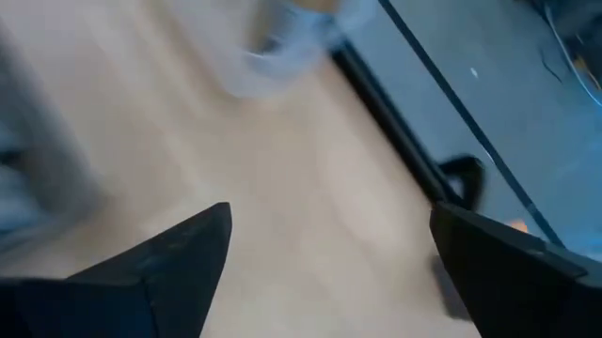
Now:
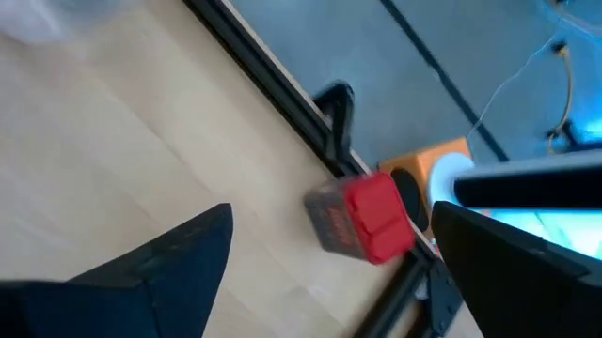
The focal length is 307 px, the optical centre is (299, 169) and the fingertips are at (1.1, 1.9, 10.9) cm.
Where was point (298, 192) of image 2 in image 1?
[425, 251]
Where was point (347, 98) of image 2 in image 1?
[478, 170]
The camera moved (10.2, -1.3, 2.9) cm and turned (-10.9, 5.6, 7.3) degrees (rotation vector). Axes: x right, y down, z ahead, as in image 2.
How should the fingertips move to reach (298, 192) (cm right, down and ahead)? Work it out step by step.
Match in image 1: (425, 251)
Lens distortion: small
With the camera's turn undone = (425, 251) rotated by (10.9, -5.6, -7.3) degrees = (394, 175)
Shift in x = 394 - 298 = 96 px
Pixels from centre = 394 - 299 = 95 px
Depth = (focal length * move right - pixels from centre * move ahead) / shift = (307 * 10.2 - 95 * 2.9) / 96 = (3131.4 - 275.5) / 96 = 2855.9 / 96 = 29.7 cm
Right of the camera = (x - centre x) * depth / focal length = (298 - 299) * 29.7 / 307 = -0.1 cm
Down from the camera = (y - centre y) * depth / focal length = (192 - 169) * 29.7 / 307 = 2.2 cm
From the fingertips = (right, down, depth) - fingertips = (-0.1, 2.2, 29.7) - (1.1, 1.9, 10.9) = (-1.2, 0.3, 18.8) cm
Between the fingers? no
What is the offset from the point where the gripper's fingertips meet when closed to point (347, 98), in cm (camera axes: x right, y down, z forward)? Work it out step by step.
Match in image 1: (478, 170)
Lens distortion: small
With the camera's turn undone = (478, 170) rotated by (10.9, -5.6, -7.3) degrees = (439, 92)
Shift in x = 439 - 347 = 92 px
Pixels from centre = 439 - 299 = 140 px
Depth = (focal length * move right - pixels from centre * move ahead) / shift = (307 * 10.2 - 140 * 2.9) / 92 = (3131.4 - 406) / 92 = 2725.4 / 92 = 29.6 cm
Right of the camera = (x - centre x) * depth / focal length = (347 - 299) * 29.6 / 307 = 4.6 cm
Down from the camera = (y - centre y) * depth / focal length = (98 - 169) * 29.6 / 307 = -6.8 cm
From the fingertips = (right, down, depth) - fingertips = (4.6, -6.8, 29.6) - (1.1, 1.9, 10.9) = (3.5, -8.7, 18.7) cm
Between the fingers? no
